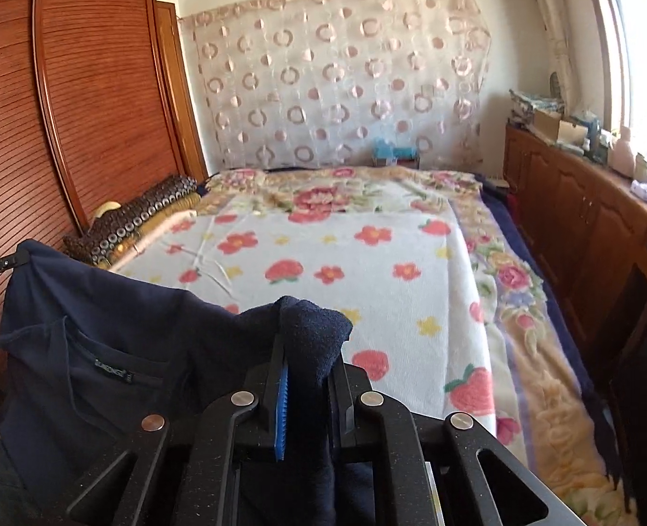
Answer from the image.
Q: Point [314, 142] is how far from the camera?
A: Approx. 214 cm
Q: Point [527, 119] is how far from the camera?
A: Approx. 140 cm
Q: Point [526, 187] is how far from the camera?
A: Approx. 153 cm
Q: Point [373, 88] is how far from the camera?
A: Approx. 181 cm
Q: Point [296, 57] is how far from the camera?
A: Approx. 175 cm
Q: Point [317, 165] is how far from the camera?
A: Approx. 224 cm
